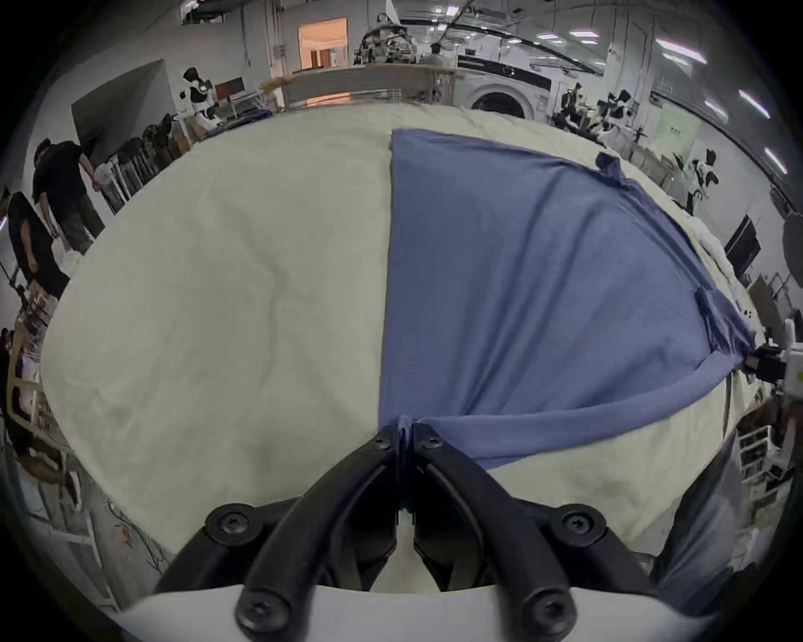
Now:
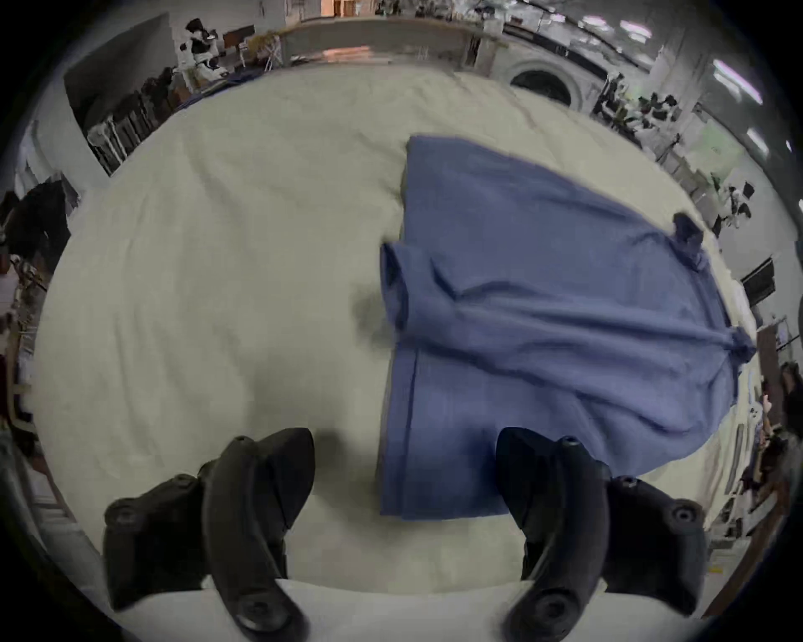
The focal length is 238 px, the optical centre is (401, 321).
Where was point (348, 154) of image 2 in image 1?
[355, 140]
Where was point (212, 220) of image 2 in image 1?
[284, 162]
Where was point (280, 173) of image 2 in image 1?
[319, 148]
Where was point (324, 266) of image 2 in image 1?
[350, 165]
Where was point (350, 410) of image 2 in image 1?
[365, 192]
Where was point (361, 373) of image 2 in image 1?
[369, 184]
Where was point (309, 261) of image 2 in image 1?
[343, 165]
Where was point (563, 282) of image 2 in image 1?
[472, 168]
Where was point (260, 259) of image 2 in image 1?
[318, 167]
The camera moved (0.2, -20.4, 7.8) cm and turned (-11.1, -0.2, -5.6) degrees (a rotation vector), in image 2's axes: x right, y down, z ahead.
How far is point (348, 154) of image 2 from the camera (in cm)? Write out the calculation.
In image 1: (355, 140)
Lens distortion: too large to triangulate
Depth ≈ 16.1 cm
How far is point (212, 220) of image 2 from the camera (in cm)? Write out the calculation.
In image 1: (284, 162)
Lens distortion: too large to triangulate
Depth ≈ 13.0 cm
